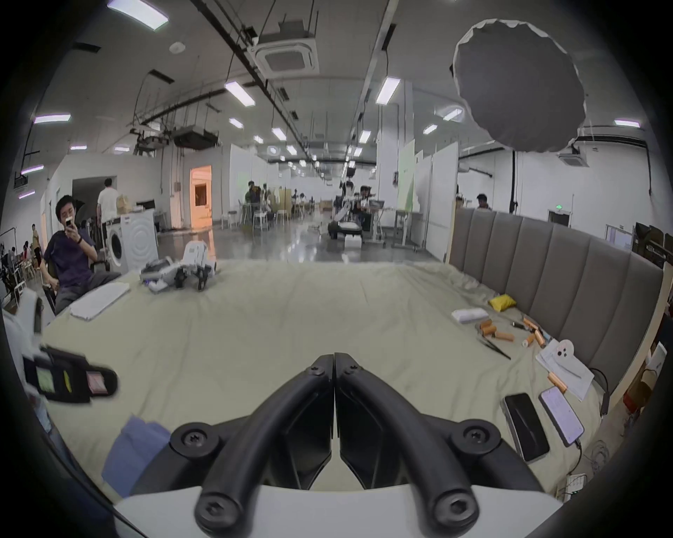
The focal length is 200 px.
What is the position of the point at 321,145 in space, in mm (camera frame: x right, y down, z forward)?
(-558, -4629, 6518)

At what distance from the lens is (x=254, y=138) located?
597.3 cm

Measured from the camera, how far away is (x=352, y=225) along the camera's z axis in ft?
12.81

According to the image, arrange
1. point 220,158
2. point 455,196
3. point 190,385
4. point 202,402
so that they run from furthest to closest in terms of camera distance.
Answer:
1. point 220,158
2. point 455,196
3. point 190,385
4. point 202,402

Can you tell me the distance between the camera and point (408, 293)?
71.9 centimetres

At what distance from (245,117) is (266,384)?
7.73 metres

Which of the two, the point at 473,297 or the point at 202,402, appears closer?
the point at 202,402

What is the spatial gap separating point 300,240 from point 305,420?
13.524 ft

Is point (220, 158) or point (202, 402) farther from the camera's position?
point (220, 158)

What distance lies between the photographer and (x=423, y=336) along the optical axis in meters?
0.48

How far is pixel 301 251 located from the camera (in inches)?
128.13

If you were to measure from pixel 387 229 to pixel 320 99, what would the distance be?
15.536 ft

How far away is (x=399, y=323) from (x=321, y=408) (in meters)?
0.51

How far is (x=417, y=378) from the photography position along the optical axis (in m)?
0.35

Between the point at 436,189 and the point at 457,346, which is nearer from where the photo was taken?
the point at 457,346

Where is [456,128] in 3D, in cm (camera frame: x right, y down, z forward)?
(428.0, -507.4, 510.9)

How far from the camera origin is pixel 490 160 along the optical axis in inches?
207.11

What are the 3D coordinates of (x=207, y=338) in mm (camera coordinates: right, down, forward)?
(-332, 176, 422)

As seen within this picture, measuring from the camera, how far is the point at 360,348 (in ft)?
1.45

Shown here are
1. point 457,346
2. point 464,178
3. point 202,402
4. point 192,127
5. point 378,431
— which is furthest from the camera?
point 464,178

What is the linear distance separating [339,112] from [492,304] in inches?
288.66

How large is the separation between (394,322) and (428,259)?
274.5 centimetres

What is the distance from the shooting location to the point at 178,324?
17.67 inches
